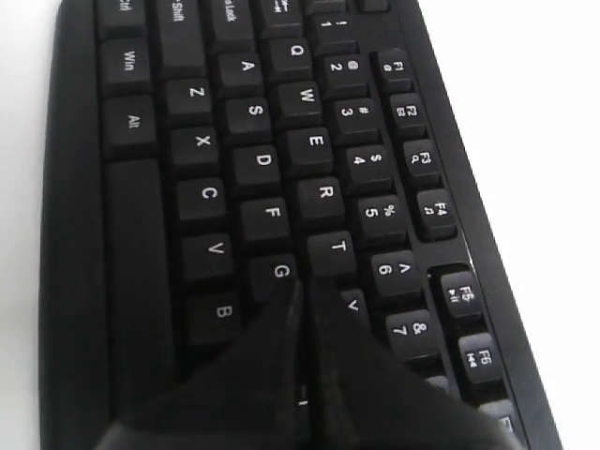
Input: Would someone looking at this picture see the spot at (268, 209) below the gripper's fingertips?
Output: no
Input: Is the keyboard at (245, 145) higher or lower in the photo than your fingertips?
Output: higher
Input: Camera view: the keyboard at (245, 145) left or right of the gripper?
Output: left
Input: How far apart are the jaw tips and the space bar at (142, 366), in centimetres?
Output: 4.7 centimetres
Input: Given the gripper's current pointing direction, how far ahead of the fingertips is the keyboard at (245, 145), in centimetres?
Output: 5.3 centimetres
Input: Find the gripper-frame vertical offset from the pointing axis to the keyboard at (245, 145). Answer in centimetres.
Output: up: 3.8 centimetres
